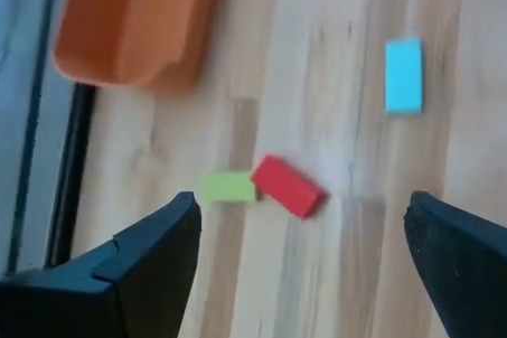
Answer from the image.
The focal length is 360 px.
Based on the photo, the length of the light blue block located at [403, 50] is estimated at 66 millimeters.
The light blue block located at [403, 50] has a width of 30 millimeters.
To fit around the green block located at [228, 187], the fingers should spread 30 millimeters.
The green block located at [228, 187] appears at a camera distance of 356 millimeters.
